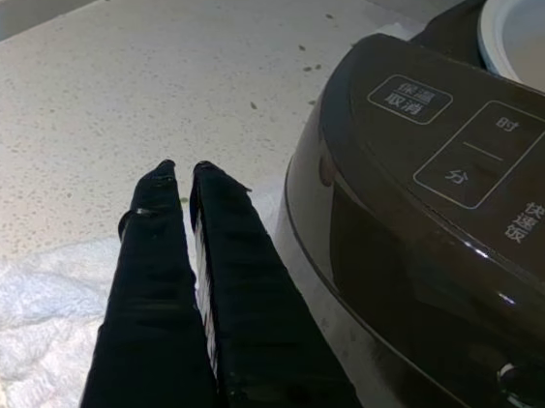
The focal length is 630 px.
Q: Quick one: depth of the spot at pixel (365, 320)?
A: 191mm
Q: How far does the spot at pixel (401, 403) lie from the point of view of this shot?
A: 195mm
Q: How far into the scene is the spot at pixel (399, 82), counting from the camera?
A: 211mm
